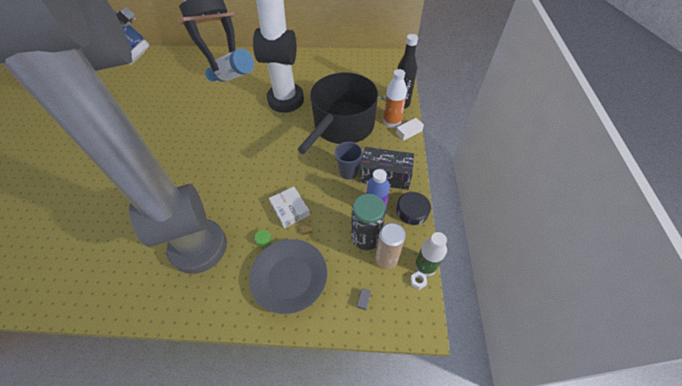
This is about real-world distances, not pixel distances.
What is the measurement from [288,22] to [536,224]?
3.594 feet

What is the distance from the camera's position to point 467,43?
8.097ft

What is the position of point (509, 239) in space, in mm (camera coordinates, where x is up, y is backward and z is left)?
(-158, -1116, -577)

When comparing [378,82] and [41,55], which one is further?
[378,82]

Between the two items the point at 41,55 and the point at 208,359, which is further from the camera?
the point at 208,359

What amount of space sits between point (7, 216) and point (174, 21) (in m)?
0.85

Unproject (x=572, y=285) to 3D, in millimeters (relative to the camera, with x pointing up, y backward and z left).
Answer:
(-223, -788, -559)

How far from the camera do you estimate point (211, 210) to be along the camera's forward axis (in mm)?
868

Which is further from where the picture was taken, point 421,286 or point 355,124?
point 355,124

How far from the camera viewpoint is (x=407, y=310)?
711 mm

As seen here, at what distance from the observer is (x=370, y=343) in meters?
0.67

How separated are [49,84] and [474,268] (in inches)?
58.11

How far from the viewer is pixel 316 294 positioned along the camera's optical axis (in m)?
0.71

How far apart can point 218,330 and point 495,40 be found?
8.918 ft

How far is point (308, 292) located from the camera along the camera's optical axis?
2.394 ft

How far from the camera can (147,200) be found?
0.57 meters

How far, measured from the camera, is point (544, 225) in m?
0.91
